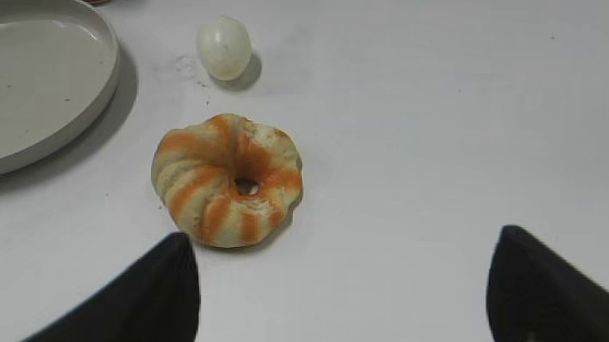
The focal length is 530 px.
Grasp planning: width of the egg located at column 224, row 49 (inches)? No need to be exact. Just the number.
2
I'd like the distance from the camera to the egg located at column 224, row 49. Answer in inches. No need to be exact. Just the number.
18
